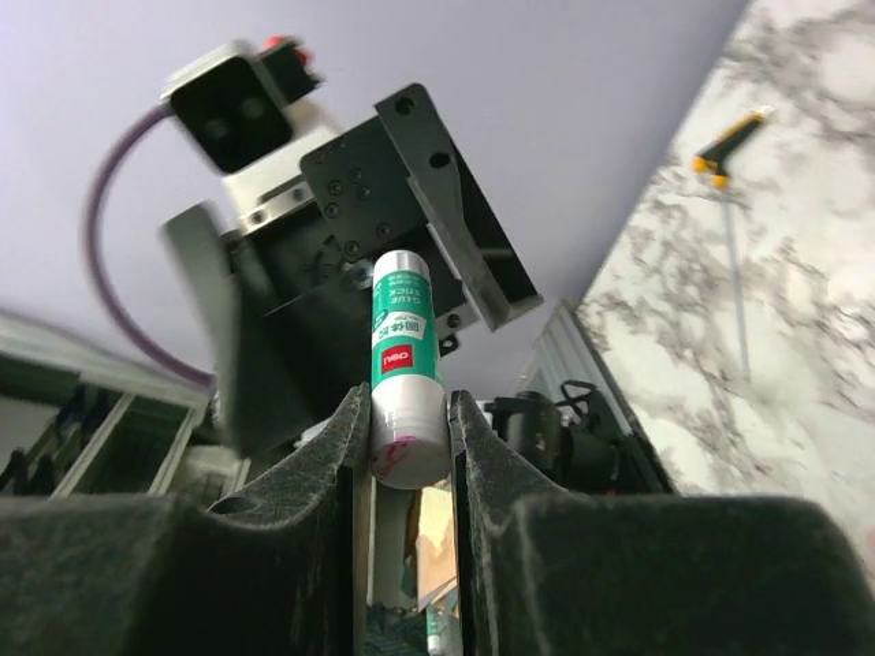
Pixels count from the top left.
The width of the white glue stick is 0.017 metres.
